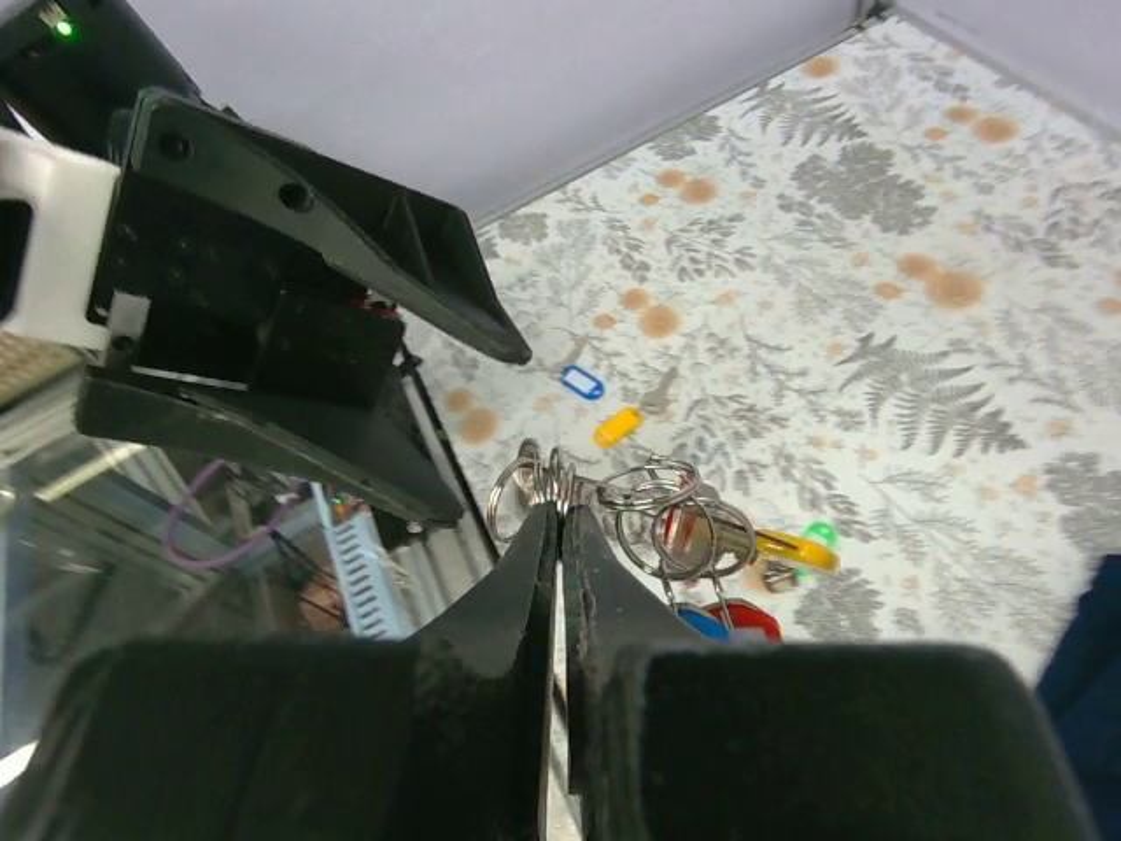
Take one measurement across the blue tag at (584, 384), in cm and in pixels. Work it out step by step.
True size ≈ 4.6 cm
Edge pixels: (562, 370), (601, 395)
Size in pixels = √((601 - 562)² + (395 - 370)²) = 46 px
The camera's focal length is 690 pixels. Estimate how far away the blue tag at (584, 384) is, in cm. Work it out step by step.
Depth = focal length · true size / size in pixels = 690 · 4.6 / 46 = 69.0 cm
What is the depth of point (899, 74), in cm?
76.7
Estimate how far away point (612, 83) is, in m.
0.81
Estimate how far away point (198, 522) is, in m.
0.71
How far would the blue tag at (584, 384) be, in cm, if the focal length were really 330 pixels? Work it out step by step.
Depth = focal length · true size / size in pixels = 330 · 4.6 / 46 = 33.0 cm
